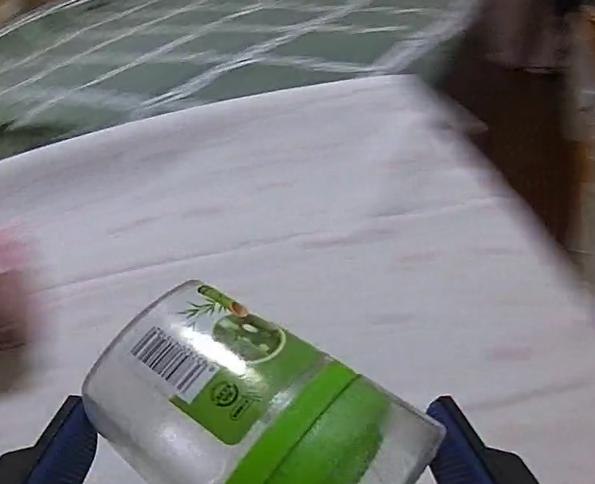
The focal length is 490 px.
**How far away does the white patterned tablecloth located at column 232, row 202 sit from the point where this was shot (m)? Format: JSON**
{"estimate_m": 0.304}

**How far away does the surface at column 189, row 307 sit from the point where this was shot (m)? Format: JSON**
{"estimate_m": 0.110}

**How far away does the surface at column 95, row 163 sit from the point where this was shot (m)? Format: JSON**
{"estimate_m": 0.338}

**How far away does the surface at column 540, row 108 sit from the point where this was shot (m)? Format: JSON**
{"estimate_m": 2.205}

